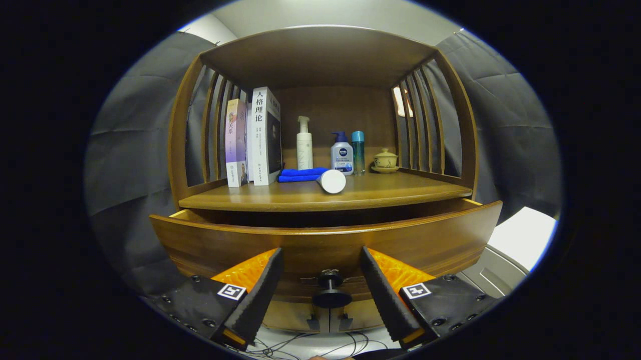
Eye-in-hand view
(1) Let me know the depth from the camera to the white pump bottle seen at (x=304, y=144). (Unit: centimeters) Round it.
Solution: about 42cm
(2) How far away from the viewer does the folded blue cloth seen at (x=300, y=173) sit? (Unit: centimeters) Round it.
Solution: about 38cm
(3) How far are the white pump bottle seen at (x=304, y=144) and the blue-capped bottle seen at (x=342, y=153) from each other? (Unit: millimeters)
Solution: about 106mm
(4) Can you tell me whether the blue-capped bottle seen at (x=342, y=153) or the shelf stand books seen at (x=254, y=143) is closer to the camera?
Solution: the shelf stand books
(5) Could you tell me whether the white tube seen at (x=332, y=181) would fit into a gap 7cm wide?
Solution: yes
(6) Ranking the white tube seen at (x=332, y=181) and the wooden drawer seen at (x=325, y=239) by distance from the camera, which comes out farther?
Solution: the white tube
